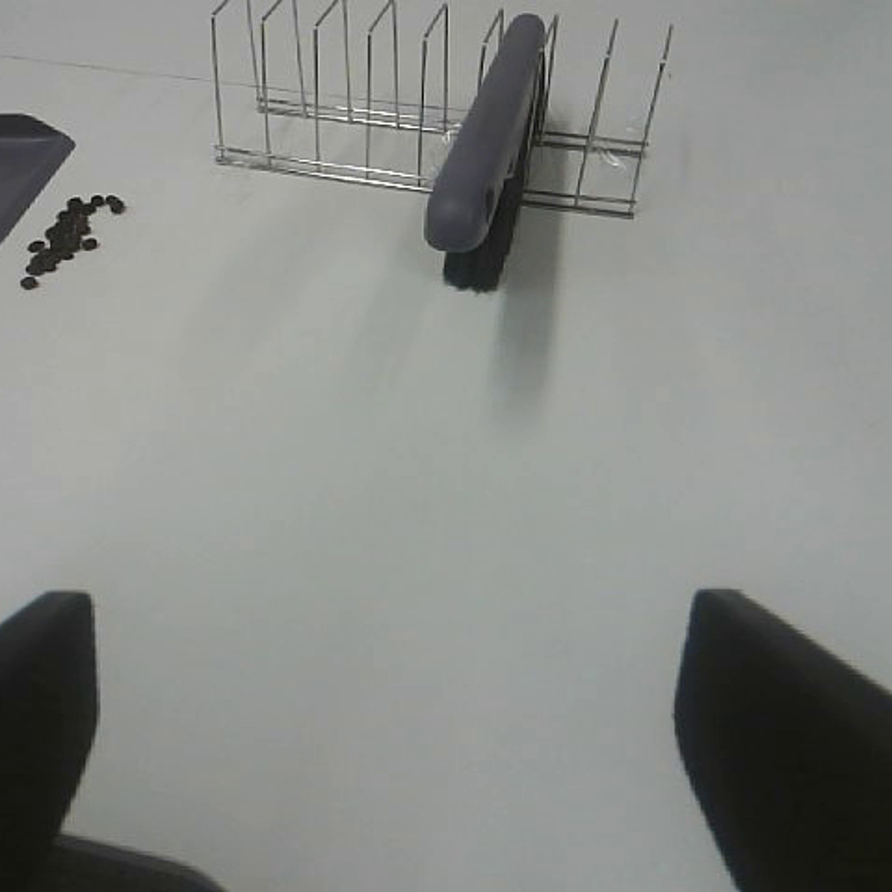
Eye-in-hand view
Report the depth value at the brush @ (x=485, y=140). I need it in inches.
17.5
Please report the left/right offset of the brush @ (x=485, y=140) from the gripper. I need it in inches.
2.1 right
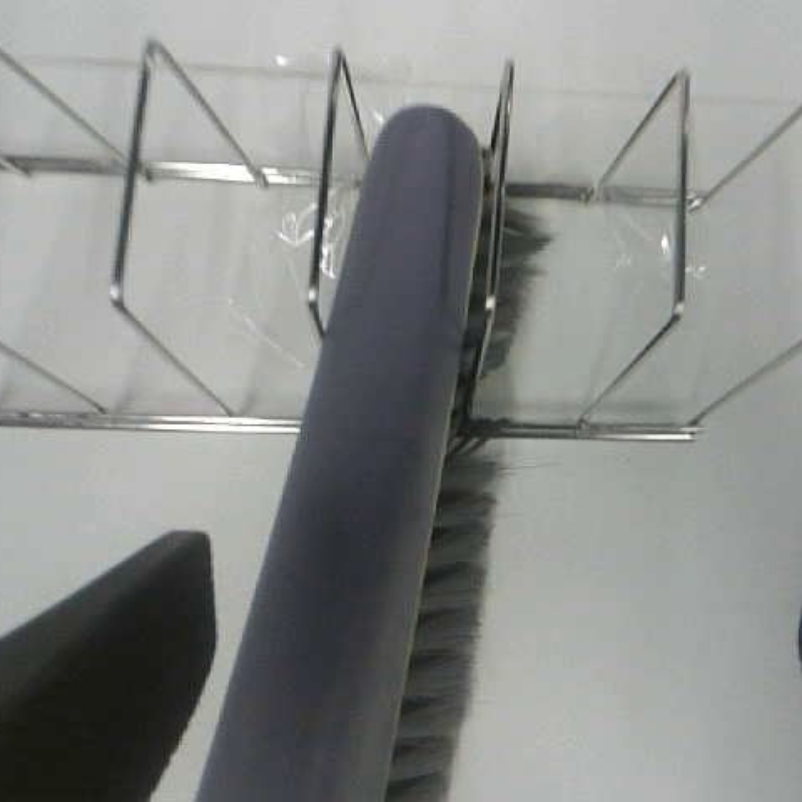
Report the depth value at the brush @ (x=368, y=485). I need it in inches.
6.3
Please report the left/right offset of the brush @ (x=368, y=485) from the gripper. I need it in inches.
1.1 left
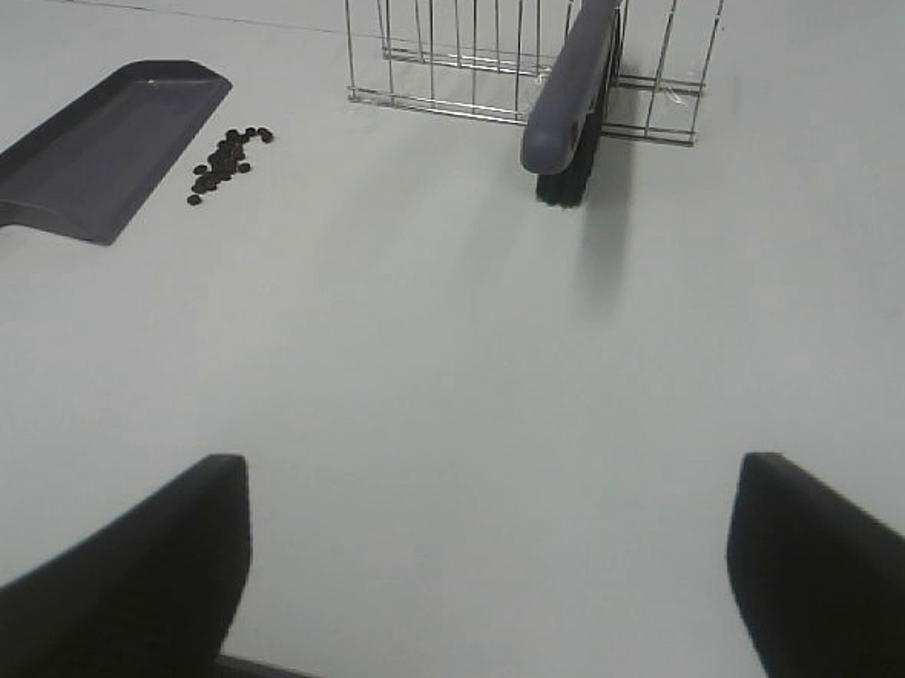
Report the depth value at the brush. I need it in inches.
17.5
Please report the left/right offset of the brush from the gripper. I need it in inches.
2.2 right
